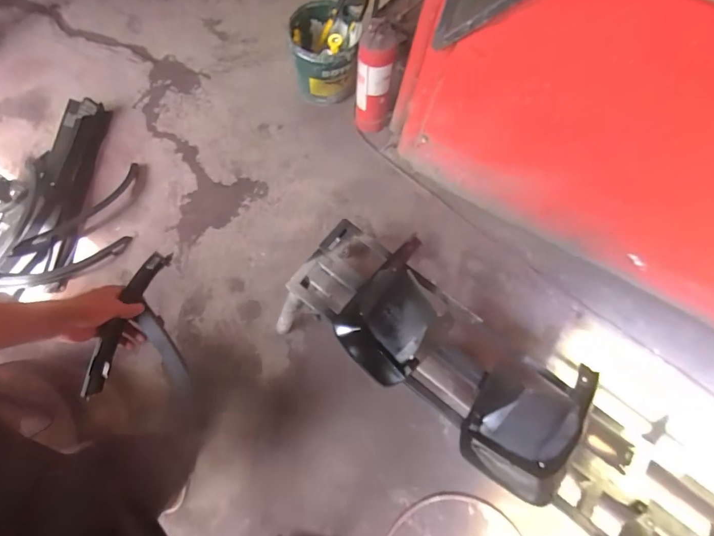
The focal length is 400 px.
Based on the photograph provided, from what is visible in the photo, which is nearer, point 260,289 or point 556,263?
point 260,289

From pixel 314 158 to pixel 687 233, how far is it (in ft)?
4.115

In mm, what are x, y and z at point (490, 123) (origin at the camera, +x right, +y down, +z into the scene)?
(441, -490, 1353)

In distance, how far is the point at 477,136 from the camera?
141.3 centimetres

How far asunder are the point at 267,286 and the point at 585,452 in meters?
1.004

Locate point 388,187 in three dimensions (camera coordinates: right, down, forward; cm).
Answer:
(11.8, -32.4, 157.2)

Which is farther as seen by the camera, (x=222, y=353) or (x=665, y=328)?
(x=665, y=328)

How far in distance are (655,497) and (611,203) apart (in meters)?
0.844

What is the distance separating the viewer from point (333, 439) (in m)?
1.281

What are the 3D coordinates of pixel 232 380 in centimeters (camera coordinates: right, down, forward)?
(-41.3, 36.5, 129.4)

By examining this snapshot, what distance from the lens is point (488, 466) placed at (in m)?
0.994

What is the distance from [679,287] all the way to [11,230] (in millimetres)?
2294

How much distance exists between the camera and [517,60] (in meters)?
1.121

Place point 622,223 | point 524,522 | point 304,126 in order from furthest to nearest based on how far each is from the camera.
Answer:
1. point 304,126
2. point 622,223
3. point 524,522

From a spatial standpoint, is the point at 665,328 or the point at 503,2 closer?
the point at 503,2

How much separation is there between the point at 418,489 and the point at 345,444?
241mm

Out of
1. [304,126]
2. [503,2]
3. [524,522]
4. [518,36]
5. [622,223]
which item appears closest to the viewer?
[503,2]

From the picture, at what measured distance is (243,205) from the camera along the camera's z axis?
150.5 centimetres

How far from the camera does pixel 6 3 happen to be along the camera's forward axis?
1659mm

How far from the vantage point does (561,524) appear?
48.02 inches

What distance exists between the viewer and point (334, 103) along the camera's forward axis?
5.322 ft

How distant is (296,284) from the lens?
1034 mm

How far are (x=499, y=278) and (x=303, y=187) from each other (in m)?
0.804
